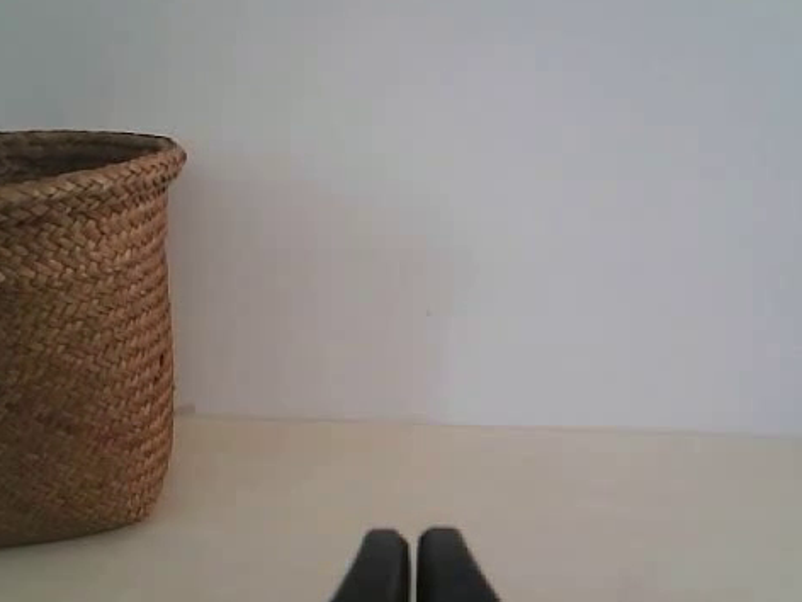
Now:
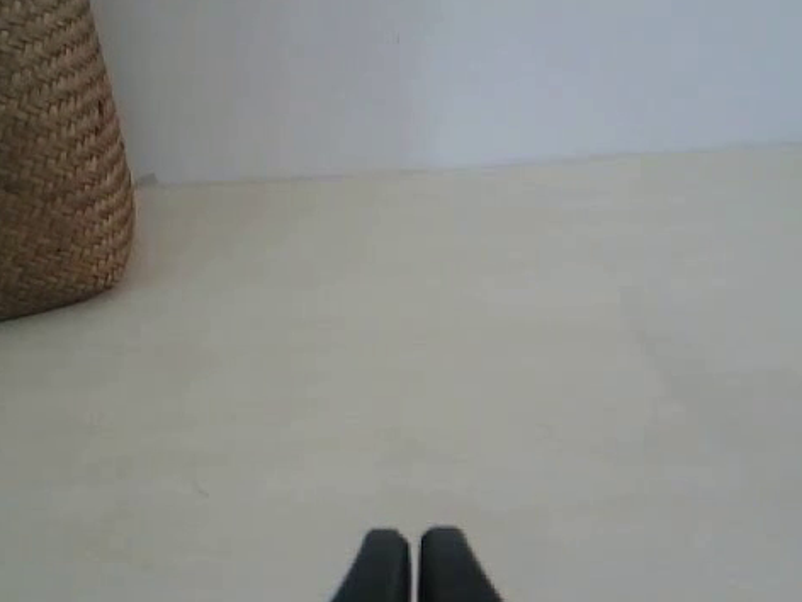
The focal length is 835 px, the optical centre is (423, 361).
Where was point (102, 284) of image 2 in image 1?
[133, 517]
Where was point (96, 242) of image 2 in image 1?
[135, 478]
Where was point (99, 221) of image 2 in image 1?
[142, 460]
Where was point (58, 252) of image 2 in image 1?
[100, 487]
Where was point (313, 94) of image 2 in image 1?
[347, 351]
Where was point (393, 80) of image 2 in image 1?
[420, 346]
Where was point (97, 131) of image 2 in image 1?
[155, 380]
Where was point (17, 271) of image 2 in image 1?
[60, 501]
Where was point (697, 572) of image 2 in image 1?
out of view
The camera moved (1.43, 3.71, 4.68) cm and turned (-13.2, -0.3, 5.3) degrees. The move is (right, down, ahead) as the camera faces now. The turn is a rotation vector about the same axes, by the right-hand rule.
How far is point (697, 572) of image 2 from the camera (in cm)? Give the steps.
Match in image 1: out of view, so can't triangulate
Depth by eye ~ 32.5 cm
